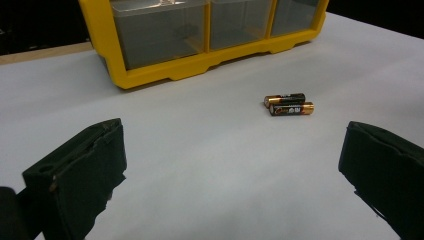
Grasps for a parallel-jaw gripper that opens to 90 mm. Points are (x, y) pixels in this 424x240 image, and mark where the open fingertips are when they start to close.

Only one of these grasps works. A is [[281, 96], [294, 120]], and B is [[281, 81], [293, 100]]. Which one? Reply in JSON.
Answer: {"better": "A", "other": "finger_hits_object"}

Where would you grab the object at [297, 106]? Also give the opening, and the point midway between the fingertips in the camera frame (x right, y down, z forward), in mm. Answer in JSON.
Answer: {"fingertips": [[252, 104], [323, 111]], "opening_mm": 85, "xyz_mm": [91, -15, 261]}

